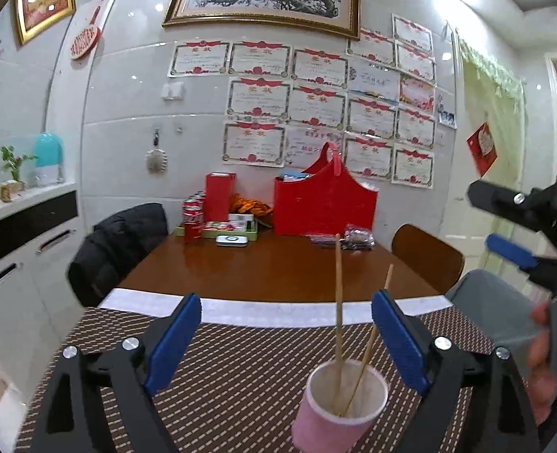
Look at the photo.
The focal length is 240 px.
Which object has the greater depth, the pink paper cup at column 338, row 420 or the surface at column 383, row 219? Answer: The surface at column 383, row 219
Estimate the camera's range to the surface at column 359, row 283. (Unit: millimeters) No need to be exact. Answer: Approximately 605mm
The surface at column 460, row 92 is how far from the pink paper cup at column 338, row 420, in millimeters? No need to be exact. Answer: Approximately 1674mm
